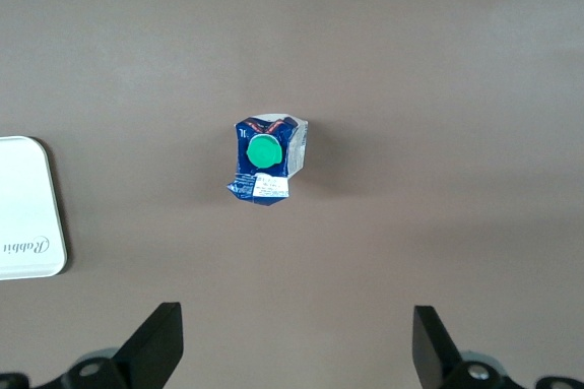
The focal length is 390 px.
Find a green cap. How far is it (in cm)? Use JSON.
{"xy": [265, 149], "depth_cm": 38.3}
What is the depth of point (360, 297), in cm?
61.8
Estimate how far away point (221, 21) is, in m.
0.545
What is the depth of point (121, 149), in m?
0.580
